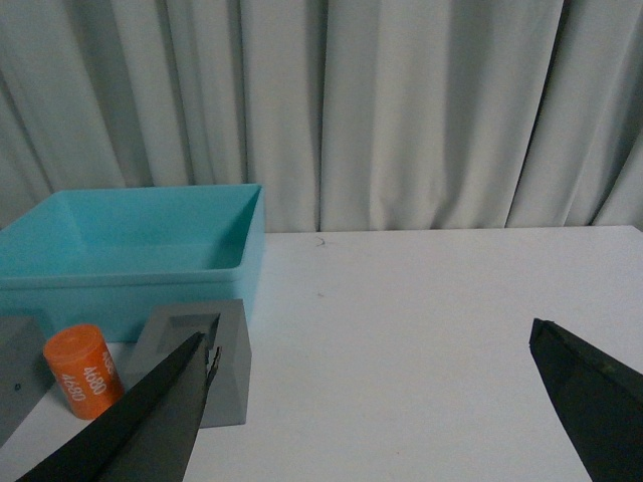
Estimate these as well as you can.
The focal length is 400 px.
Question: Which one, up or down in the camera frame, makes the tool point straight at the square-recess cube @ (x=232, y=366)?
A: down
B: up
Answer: A

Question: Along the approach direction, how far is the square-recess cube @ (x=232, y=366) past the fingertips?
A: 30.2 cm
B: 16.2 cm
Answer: B

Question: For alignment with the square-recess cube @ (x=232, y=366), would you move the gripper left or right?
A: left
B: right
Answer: A

